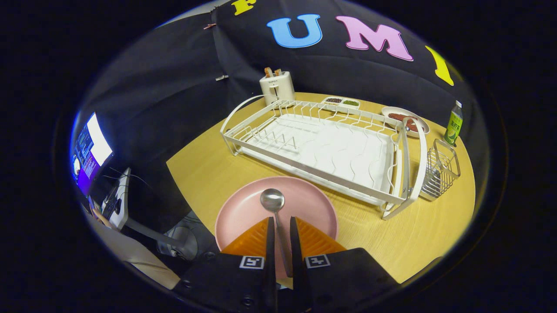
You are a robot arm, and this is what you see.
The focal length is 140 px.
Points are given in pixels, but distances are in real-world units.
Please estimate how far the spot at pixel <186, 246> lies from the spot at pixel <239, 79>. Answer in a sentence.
The spot at pixel <186, 246> and the spot at pixel <239, 79> are 151.3 centimeters apart.
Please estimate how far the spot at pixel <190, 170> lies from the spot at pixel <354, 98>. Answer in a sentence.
The spot at pixel <190, 170> and the spot at pixel <354, 98> are 74.4 centimeters apart.
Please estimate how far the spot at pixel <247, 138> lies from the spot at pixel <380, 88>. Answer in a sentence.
The spot at pixel <247, 138> and the spot at pixel <380, 88> are 65.8 centimeters apart.
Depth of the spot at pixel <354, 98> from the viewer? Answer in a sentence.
The distance from the camera to the spot at pixel <354, 98> is 55.5 centimeters.
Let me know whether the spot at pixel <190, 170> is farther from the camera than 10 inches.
yep
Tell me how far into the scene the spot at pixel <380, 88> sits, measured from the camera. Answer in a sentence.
Relative to the camera, the spot at pixel <380, 88> sits at a depth of 46.8 centimeters.
